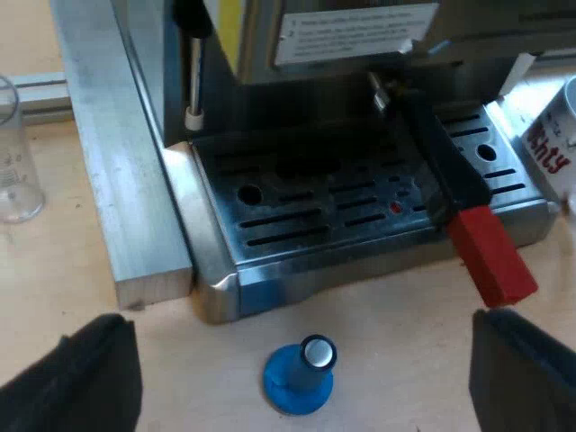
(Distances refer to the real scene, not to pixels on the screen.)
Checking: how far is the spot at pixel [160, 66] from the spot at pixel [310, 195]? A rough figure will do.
approximately 14 cm
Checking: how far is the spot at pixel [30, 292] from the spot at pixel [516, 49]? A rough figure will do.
approximately 34 cm
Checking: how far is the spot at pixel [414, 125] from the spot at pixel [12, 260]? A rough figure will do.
approximately 30 cm
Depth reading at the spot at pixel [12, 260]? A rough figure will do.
approximately 40 cm
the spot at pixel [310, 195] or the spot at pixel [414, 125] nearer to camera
the spot at pixel [414, 125]
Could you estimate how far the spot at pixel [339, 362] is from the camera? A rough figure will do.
approximately 41 cm
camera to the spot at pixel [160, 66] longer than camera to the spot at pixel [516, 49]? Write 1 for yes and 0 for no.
1
